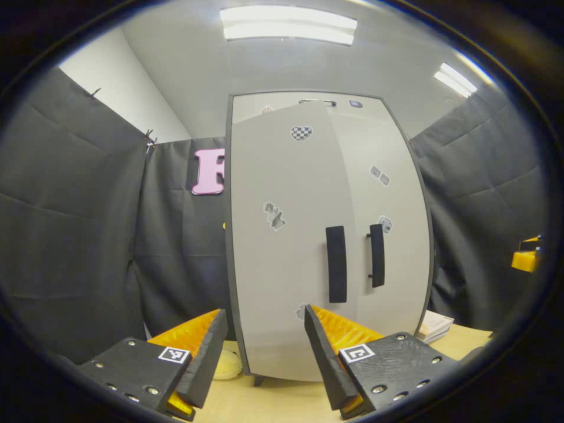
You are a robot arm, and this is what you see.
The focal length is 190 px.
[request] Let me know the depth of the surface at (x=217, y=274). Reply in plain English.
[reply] Depth: 84.1 cm.
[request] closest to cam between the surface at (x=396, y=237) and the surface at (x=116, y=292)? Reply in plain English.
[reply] The surface at (x=396, y=237) is nearer the lens.
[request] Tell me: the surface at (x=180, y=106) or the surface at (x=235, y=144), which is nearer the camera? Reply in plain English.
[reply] It looks like the surface at (x=235, y=144) is nearer.
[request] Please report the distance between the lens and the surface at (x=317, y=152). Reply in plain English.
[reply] I'd estimate 39.3 cm.
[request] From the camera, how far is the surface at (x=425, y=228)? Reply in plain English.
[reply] It's 41.9 cm away.
